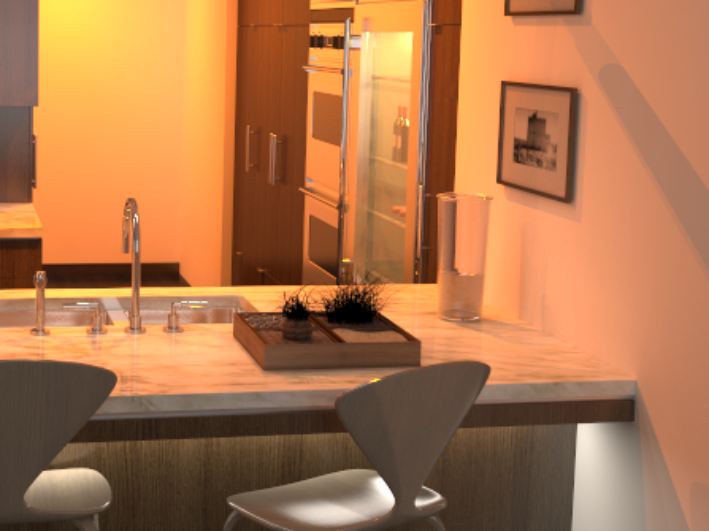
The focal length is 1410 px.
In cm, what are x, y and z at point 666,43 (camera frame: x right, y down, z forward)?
(70, -50, 319)

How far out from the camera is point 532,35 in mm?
3917

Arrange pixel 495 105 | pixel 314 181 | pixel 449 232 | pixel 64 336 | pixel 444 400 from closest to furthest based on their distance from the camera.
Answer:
1. pixel 444 400
2. pixel 64 336
3. pixel 449 232
4. pixel 495 105
5. pixel 314 181

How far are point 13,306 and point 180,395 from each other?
3.89ft

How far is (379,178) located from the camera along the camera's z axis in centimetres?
547

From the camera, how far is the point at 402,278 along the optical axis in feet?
17.1

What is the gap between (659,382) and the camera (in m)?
3.26

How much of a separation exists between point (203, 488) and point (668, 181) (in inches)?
52.0

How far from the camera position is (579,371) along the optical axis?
342 cm

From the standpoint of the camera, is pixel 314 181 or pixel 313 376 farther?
pixel 314 181

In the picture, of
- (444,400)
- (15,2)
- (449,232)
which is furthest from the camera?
(15,2)

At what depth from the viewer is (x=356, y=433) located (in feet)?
9.27

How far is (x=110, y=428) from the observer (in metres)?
3.03

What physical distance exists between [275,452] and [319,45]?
3115 mm

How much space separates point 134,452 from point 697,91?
1544 millimetres

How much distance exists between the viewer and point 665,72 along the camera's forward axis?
10.5ft

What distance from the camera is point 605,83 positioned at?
3.49 metres

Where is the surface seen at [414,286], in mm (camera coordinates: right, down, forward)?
(191, 64, 4507)

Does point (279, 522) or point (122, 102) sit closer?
point (279, 522)

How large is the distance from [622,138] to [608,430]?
718 mm

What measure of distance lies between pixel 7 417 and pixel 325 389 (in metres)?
0.72

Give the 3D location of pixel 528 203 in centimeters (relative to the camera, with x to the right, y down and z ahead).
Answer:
(49, -17, 396)

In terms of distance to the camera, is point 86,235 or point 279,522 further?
point 86,235
